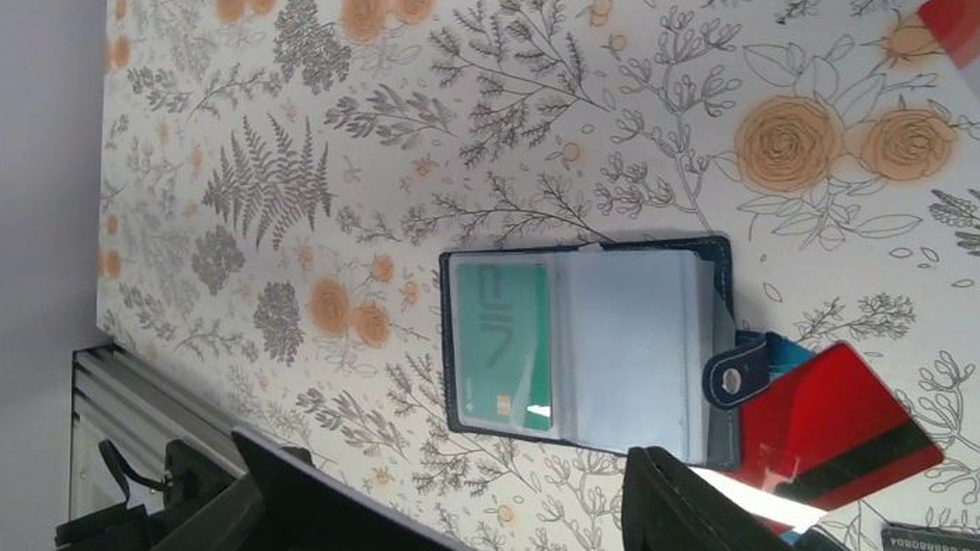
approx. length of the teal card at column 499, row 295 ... 0.086 metres
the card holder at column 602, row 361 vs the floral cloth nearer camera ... The card holder
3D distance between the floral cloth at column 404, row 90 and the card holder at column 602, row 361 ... 0.196 metres
